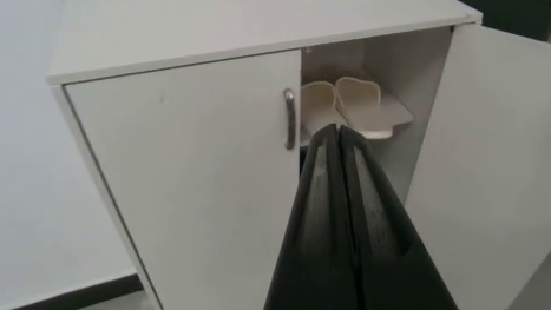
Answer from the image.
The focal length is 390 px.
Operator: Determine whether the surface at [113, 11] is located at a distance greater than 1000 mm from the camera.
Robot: No.
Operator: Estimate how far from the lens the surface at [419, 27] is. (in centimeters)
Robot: It's about 45.3 cm away.
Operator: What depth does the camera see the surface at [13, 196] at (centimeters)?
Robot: 75.6 cm or so.
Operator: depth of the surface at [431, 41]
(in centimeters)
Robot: The depth is 56.6 cm.
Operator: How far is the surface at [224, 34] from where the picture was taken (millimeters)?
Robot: It's about 422 mm away.
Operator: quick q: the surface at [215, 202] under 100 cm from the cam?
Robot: Yes.
